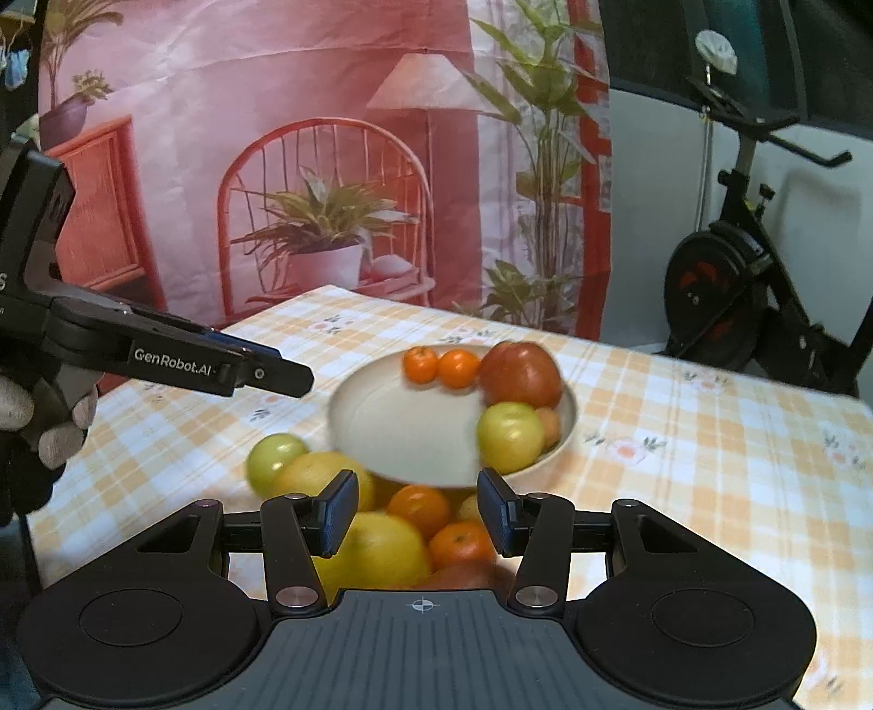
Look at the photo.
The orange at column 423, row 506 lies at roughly 20.9 centimeters from the camera.
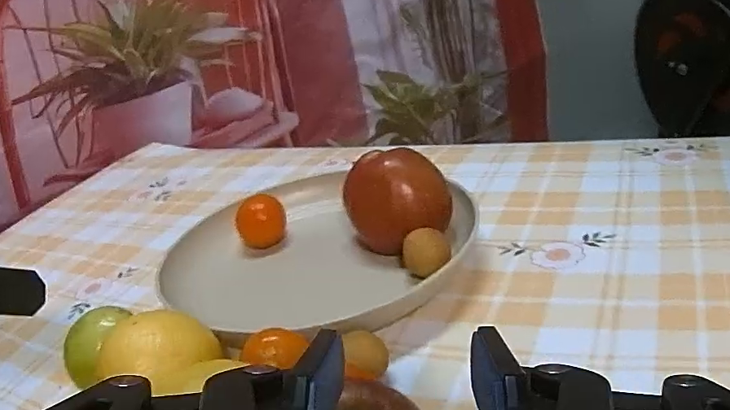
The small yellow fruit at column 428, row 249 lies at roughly 32.8 centimeters from the camera.
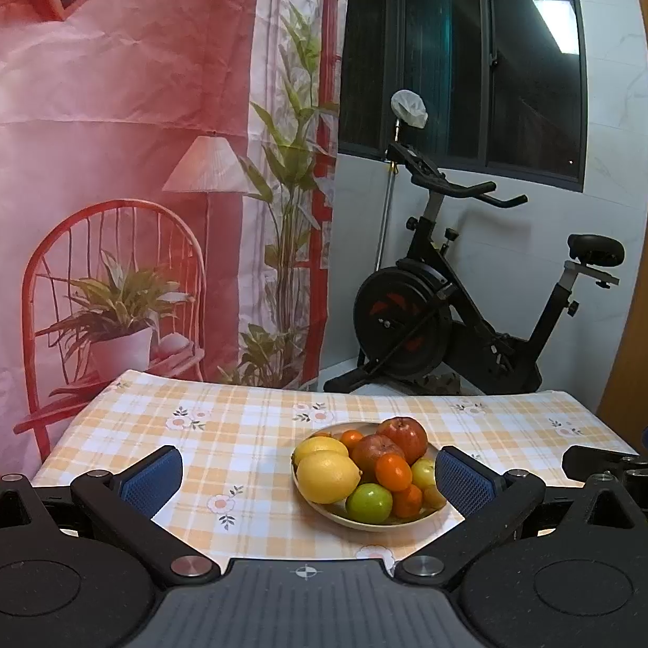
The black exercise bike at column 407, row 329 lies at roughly 154.5 centimeters from the camera.
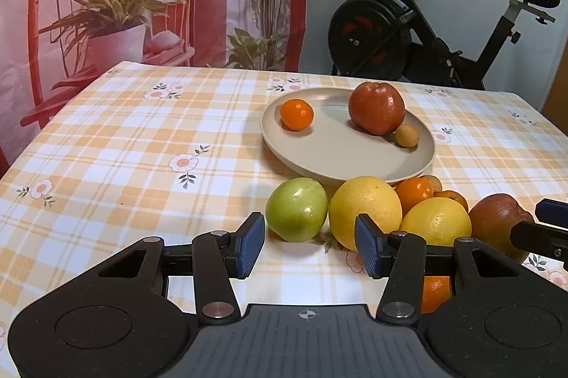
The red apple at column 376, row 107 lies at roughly 34.3 centimeters from the camera.
